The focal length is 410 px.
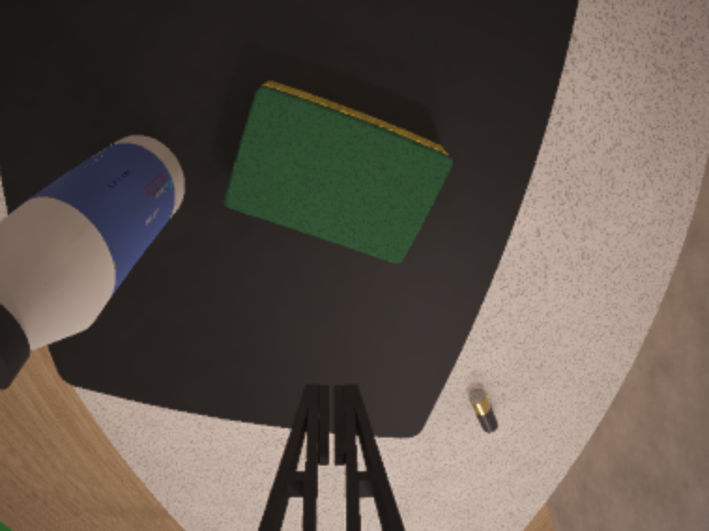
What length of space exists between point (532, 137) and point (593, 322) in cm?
15.9

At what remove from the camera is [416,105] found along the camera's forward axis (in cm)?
19.0

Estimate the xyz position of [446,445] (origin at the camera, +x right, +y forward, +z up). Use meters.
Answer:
(0.086, 0.346, -0.166)

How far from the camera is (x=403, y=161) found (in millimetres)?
181

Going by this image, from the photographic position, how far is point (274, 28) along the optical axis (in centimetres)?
16.7

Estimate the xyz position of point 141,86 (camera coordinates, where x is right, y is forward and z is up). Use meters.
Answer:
(-0.109, 0.177, 0.093)

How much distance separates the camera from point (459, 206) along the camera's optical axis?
0.220m

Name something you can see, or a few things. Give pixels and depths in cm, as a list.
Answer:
- battery [483, 410]: 29.7 cm
- sponge [335, 172]: 18.3 cm
- bottle [64, 257]: 11.1 cm

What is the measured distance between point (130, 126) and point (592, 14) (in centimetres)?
25.4

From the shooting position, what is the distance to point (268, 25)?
166 millimetres

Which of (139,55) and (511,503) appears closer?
(139,55)

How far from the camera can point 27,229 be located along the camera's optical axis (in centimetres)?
10.5

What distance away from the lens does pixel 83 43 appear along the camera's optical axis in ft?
0.525

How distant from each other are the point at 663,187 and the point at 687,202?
3.2 cm

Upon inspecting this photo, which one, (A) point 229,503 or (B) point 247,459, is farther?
(A) point 229,503

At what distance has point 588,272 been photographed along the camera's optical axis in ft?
0.810

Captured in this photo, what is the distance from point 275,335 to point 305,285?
0.154 ft
